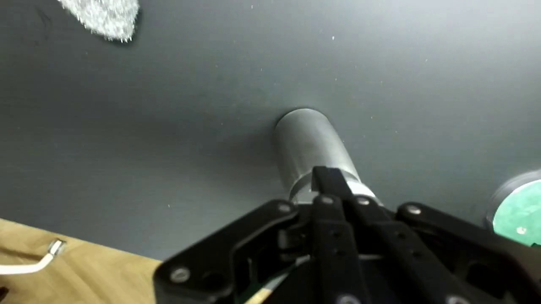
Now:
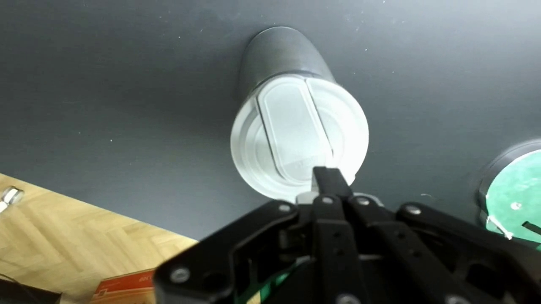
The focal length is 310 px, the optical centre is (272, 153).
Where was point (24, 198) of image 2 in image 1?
[67, 248]
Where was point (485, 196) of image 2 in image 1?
[492, 223]
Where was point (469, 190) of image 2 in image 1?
[477, 219]
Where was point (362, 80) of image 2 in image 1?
[371, 140]
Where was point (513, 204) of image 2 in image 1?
[518, 229]
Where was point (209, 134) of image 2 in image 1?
[249, 194]
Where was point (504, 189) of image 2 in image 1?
[508, 218]
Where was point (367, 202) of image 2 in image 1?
on the gripper
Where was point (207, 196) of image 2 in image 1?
hidden
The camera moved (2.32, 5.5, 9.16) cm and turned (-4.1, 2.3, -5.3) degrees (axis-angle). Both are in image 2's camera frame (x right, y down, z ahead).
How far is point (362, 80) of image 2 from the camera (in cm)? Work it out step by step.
Same point in image 1: (371, 140)
Lens distortion: small
With the camera's turn undone = (371, 140) rotated by (4.1, -2.3, 5.3) degrees = (360, 127)
Shift in y = 127 - 80 = 47 px
Pixels from centre = 127 - 153 = -26 px
Depth = (focal length * move down - pixels from centre * move ahead) / shift = (310 * 5.5 - (-26) * 9.16) / 47 = (1705 - (-238.16)) / 47 = 1943.16 / 47 = 41.3 cm
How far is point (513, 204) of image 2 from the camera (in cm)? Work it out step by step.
Same point in image 1: (518, 229)
Lens distortion: small
With the camera's turn undone = (518, 229) rotated by (4.1, -2.3, 5.3) degrees = (488, 225)
Shift in x = 488 - 513 = -25 px
Pixels from centre = 488 - 272 = 216 px
Depth = (focal length * move right - pixels from centre * move ahead) / shift = (310 * 2.32 - 216 * 9.16) / (-25) = (719.2 - 1978.56) / (-25) = -1259.36 / (-25) = 50.4 cm
